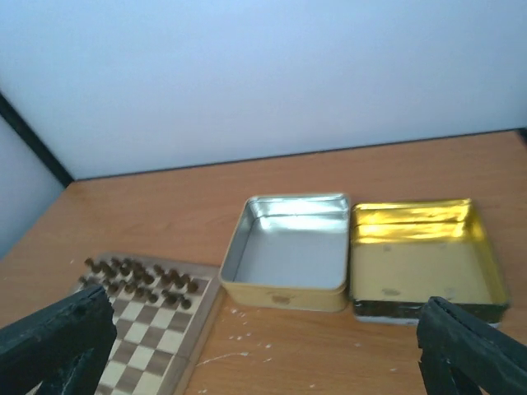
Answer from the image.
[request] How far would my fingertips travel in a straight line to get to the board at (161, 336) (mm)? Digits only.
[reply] 421
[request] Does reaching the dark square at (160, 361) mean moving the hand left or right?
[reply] left
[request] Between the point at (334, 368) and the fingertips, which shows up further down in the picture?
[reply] the point at (334, 368)
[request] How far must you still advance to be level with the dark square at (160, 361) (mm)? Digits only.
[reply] 204
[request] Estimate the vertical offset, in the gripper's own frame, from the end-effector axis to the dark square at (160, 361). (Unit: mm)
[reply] 322 down
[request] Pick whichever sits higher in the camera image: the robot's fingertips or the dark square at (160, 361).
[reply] the robot's fingertips
